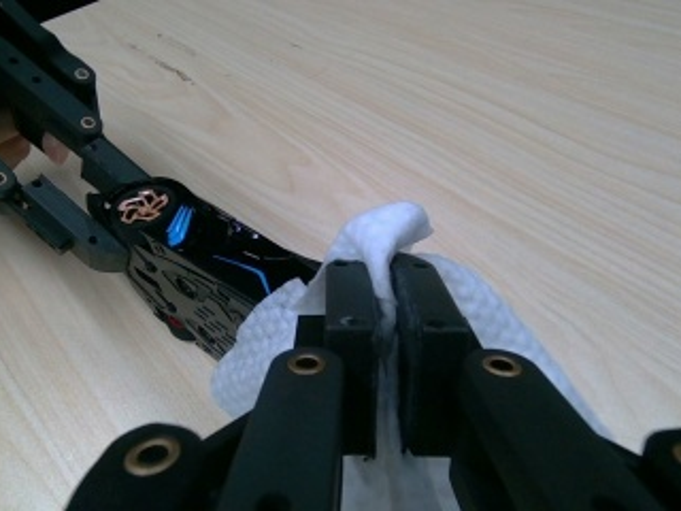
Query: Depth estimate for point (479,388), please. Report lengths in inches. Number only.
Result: 2.5
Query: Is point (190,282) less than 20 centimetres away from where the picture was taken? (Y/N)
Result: Y
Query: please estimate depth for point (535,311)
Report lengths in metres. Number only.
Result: 0.190
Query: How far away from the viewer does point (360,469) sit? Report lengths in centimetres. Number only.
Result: 8.7
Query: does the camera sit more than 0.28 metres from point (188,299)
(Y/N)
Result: N
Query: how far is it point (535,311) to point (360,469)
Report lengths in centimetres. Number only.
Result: 12.9
